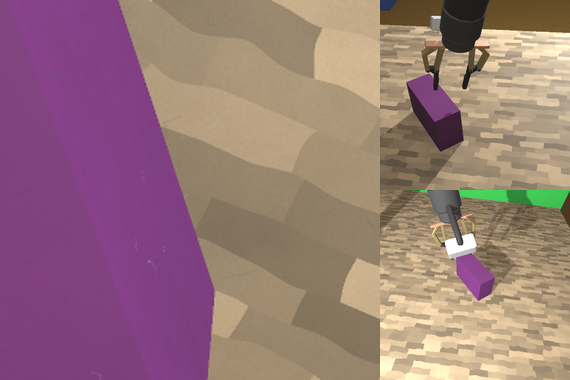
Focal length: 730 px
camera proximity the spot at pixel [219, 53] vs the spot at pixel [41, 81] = The spot at pixel [41, 81]
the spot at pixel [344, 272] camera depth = 8.4 in
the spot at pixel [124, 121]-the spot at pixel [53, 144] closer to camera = The spot at pixel [53, 144]
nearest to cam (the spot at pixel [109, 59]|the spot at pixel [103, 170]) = The spot at pixel [103, 170]
